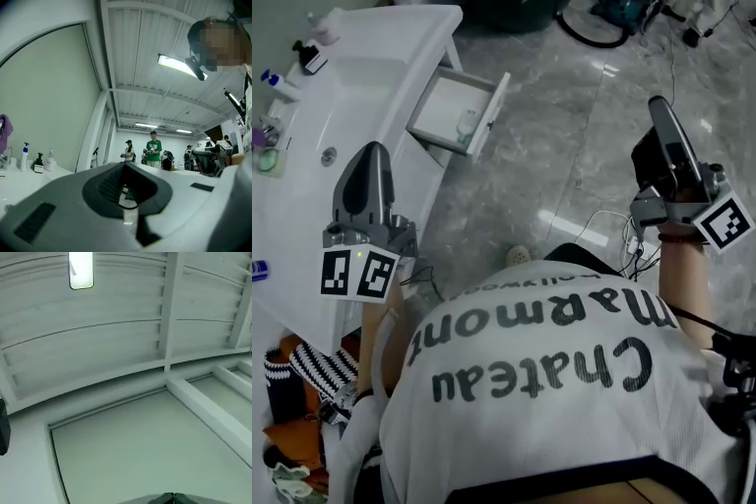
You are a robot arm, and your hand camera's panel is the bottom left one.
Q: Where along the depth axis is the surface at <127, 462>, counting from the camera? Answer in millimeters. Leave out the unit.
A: 1285
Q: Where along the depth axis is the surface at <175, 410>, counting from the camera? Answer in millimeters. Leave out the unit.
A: 1801
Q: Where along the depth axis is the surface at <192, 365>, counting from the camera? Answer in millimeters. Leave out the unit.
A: 2431
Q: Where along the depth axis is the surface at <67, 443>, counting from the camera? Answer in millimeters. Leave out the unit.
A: 1535
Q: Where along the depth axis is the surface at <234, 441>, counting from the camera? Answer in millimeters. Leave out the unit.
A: 1182
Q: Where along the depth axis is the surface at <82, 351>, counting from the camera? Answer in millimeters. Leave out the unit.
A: 1884
